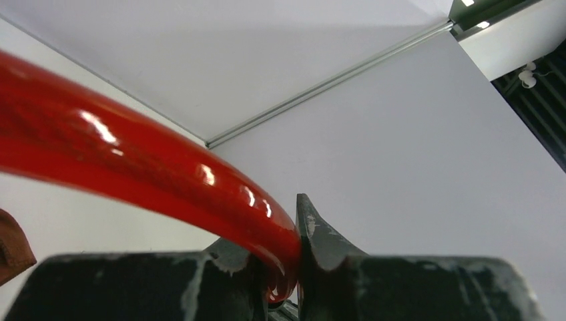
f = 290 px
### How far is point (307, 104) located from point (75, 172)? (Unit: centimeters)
About 102.3 centimeters.

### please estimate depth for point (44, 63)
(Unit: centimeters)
Depth: 50.7 centimeters.

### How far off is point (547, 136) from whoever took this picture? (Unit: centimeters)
That's 194.2 centimeters.

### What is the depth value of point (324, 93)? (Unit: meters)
Roughly 1.035 meters.

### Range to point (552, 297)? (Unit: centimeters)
Around 70.6 centimeters.

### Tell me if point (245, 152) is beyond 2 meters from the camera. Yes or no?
no

